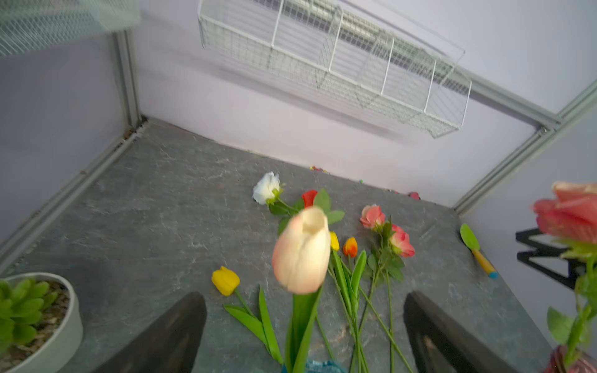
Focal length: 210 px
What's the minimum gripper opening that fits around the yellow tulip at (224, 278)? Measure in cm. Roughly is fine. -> About 4 cm across.
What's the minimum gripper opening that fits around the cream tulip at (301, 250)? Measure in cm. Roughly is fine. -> About 3 cm across.
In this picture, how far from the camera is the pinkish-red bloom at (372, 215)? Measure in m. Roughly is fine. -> Roughly 0.57 m.
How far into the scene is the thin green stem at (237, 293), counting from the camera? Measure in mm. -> Roughly 351 mm from the viewpoint.
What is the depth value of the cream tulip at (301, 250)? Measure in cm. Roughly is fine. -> Roughly 11 cm from the viewpoint.
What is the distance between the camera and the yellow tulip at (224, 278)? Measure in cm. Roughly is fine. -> 34 cm, roughly.
